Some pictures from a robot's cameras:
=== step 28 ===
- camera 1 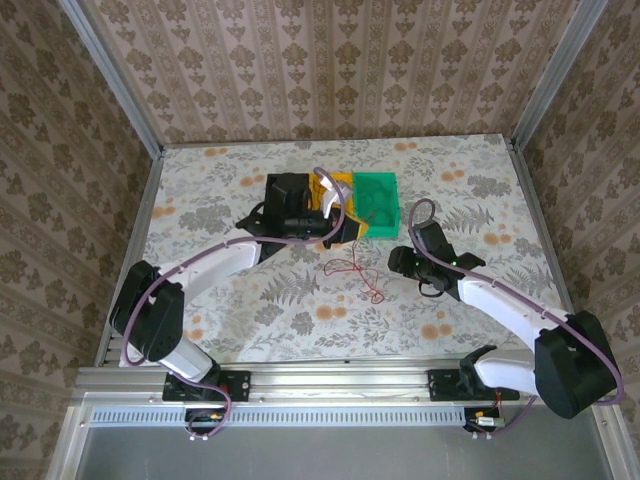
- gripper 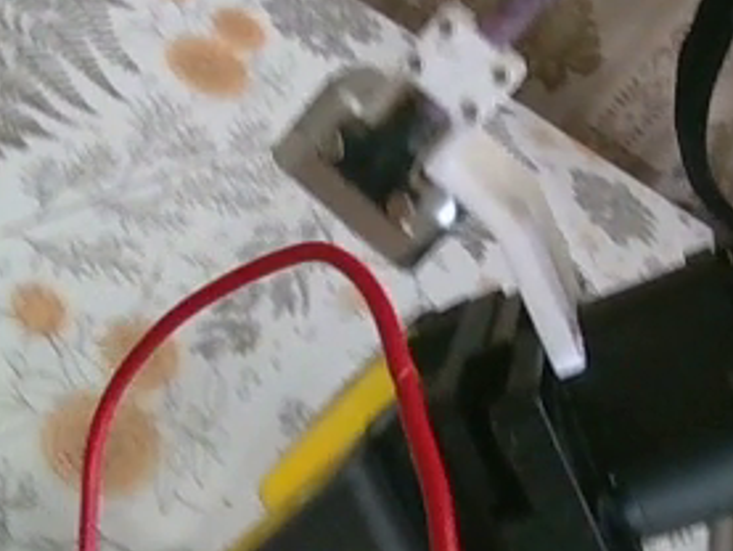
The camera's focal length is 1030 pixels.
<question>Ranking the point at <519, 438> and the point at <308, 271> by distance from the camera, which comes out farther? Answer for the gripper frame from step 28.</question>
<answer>the point at <308, 271></answer>
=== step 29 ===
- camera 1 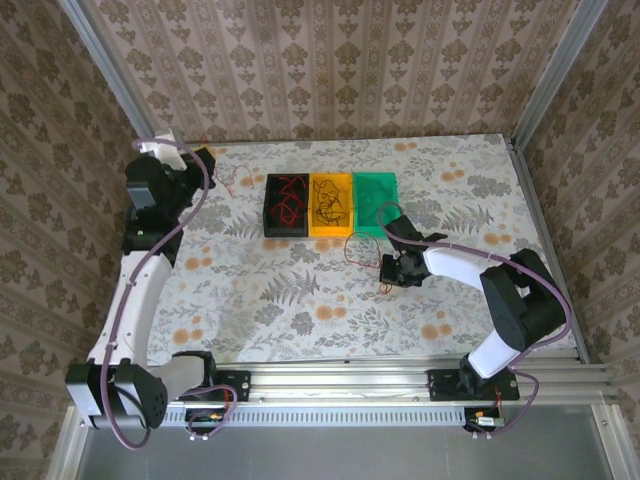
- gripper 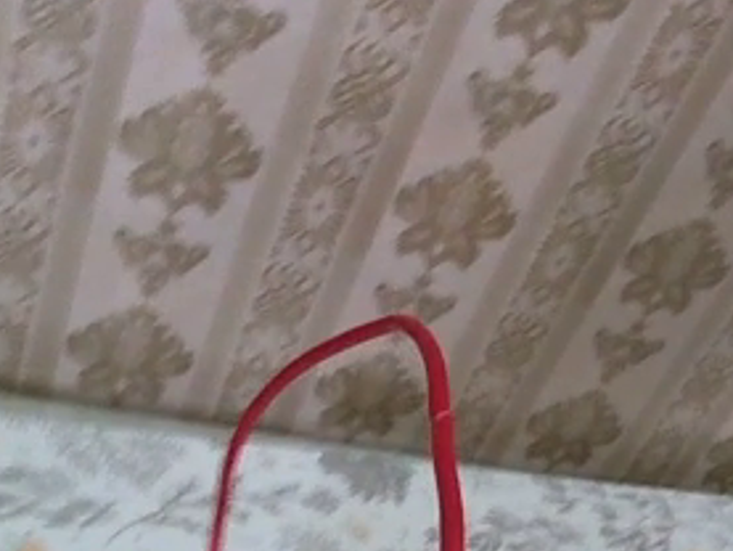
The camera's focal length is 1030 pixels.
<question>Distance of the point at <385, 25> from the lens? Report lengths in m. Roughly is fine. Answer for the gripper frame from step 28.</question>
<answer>0.60 meters</answer>
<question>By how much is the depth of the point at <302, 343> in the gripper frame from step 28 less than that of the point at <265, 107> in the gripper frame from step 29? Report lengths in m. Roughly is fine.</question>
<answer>0.07 meters</answer>
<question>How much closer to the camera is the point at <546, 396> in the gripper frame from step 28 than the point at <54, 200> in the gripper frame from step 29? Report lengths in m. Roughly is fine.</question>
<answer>0.32 meters</answer>
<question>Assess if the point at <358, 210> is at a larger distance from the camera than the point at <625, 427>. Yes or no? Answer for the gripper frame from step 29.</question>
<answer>no</answer>
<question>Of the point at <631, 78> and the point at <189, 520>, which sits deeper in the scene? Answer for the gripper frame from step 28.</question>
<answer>the point at <631, 78></answer>
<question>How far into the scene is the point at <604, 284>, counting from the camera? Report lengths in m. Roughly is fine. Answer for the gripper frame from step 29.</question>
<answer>0.59 meters</answer>
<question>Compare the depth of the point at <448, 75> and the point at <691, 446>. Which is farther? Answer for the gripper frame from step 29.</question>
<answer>the point at <691, 446></answer>
